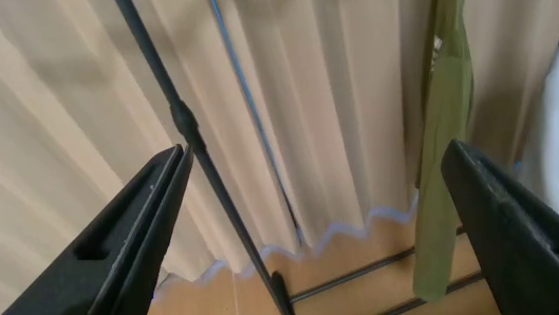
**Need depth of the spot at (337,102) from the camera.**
Roughly 36.8 in.

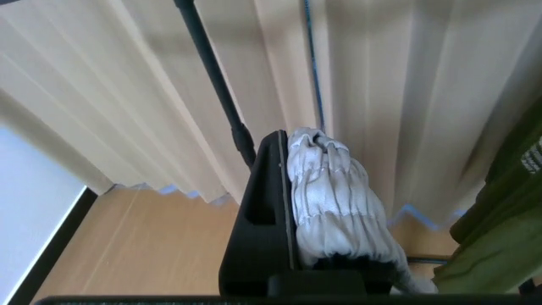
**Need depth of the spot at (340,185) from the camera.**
Roughly 3.1 in.

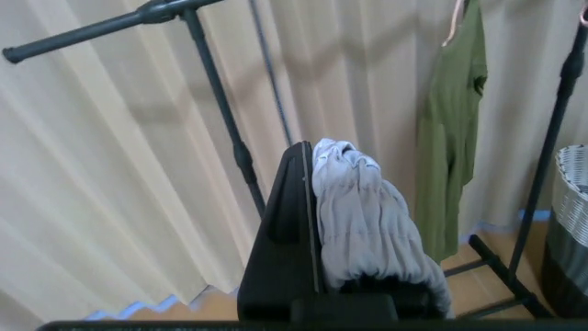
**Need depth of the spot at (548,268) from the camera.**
Roughly 39.2 in.

